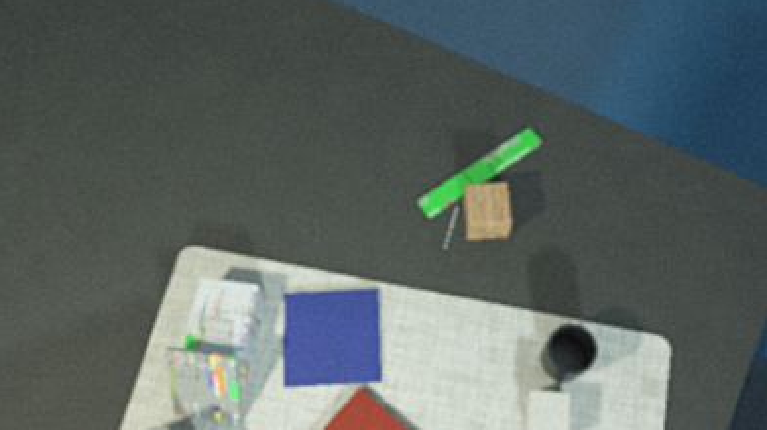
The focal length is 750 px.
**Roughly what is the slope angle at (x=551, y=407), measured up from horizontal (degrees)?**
0 degrees

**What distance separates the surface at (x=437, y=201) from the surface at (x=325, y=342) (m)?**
0.205 meters

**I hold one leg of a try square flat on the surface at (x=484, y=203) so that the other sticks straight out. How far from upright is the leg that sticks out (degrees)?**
0 degrees

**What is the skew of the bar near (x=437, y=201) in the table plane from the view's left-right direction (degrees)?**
34 degrees

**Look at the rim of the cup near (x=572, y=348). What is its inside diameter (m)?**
0.045 meters

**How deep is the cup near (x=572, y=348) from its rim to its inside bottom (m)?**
0.052 meters

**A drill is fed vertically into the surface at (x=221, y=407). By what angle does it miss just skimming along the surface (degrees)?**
38 degrees

